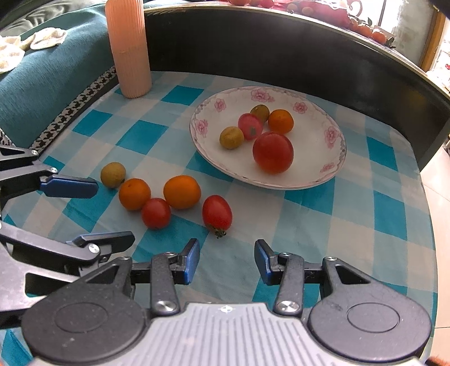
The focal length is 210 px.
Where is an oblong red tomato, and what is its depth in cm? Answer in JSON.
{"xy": [217, 213], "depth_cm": 17.5}
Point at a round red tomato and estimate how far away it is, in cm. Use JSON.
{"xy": [156, 212], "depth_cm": 17.5}
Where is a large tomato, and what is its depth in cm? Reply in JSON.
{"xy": [272, 152], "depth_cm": 19.4}
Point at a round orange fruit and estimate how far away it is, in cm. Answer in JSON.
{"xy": [134, 194], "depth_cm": 18.2}
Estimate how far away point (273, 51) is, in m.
0.268
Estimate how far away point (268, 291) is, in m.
0.158
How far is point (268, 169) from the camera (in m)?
0.204
